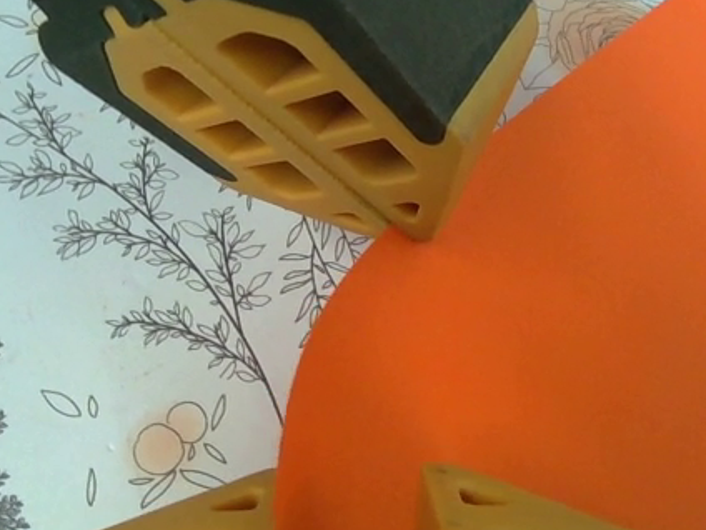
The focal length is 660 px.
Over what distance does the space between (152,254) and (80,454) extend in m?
0.045

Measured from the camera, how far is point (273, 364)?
0.142m

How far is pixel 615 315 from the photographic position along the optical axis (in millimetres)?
147

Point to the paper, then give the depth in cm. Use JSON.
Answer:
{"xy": [605, 295], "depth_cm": 14.8}

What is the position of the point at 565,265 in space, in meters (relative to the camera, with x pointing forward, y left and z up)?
(0.148, -0.048, 0.000)

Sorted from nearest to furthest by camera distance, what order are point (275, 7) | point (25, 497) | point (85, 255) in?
point (275, 7) → point (25, 497) → point (85, 255)

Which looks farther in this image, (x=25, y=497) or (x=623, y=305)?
(x=623, y=305)

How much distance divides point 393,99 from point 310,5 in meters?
0.016

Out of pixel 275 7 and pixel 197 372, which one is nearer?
pixel 275 7

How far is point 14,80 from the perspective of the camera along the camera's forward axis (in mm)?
162

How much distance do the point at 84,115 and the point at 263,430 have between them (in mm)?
89

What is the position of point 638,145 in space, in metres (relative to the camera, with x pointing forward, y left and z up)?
(0.163, -0.071, 0.030)

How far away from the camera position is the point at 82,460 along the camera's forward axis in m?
0.130

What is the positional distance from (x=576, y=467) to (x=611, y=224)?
0.057 meters

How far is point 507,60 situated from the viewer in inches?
3.70

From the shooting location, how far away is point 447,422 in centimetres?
12.8

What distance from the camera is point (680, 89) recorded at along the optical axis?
0.172 m

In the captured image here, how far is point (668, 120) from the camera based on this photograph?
0.167m
